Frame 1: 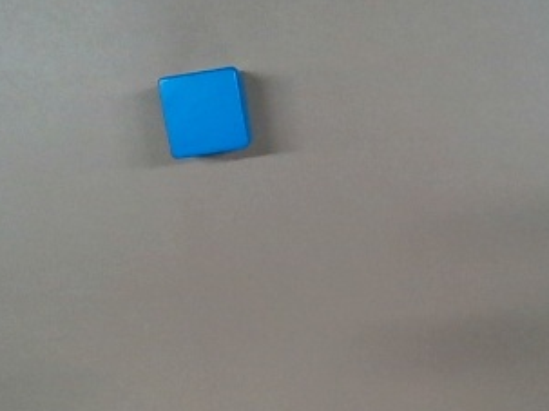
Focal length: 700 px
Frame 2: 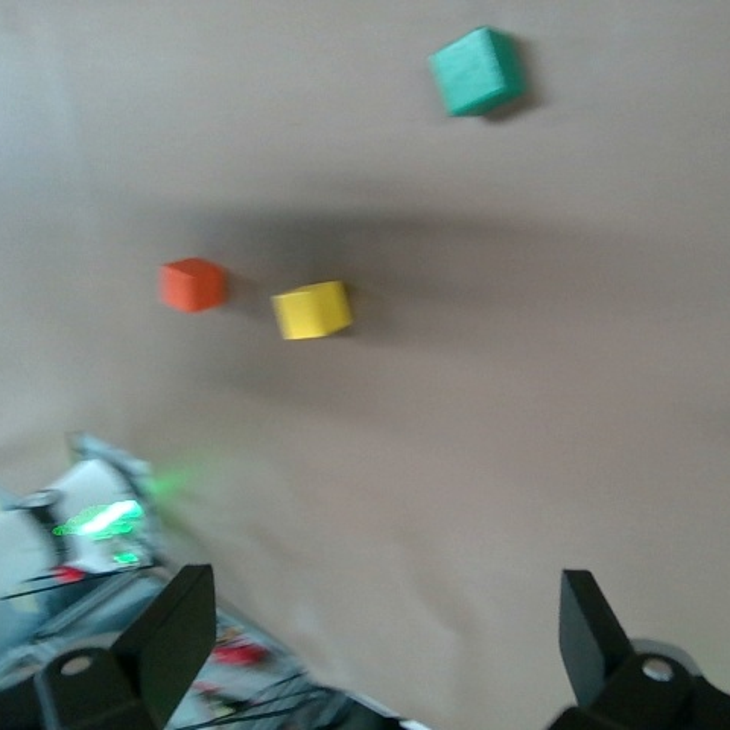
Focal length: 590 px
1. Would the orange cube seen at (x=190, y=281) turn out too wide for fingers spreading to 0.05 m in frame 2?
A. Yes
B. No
A.
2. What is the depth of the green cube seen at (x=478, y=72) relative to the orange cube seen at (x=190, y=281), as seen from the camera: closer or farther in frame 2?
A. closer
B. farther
A.
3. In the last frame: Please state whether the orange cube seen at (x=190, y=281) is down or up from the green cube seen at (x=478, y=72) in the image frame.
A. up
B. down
B.
